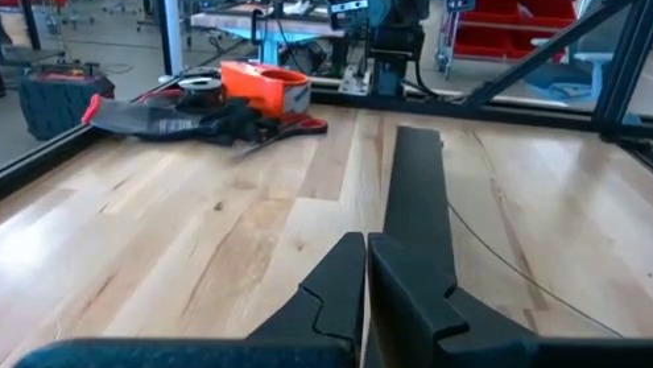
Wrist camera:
Input: From the camera's point of view, is the thin flat black strip located at 525,273 or point 123,90 farther away?
Output: Point 123,90.
Input: camera to point 210,222 distance pls
Output: Around 0.401 m.
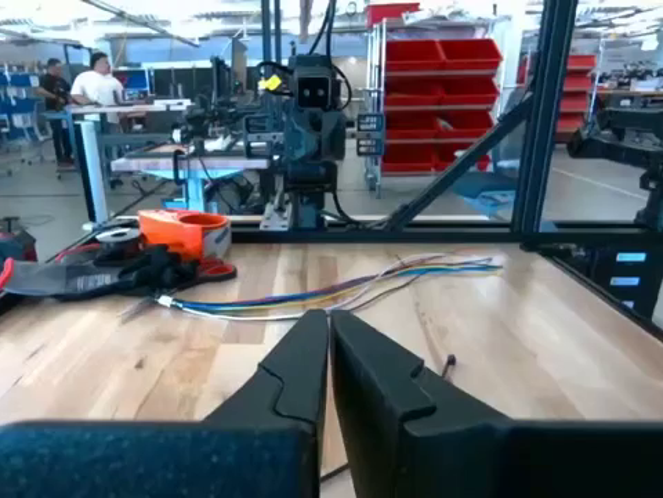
Input: From the camera's point of view, is point 65,228 or point 100,40 farther away?
Output: Point 100,40.
Input: camera to point 181,257 distance pls
Output: Around 0.613 m.
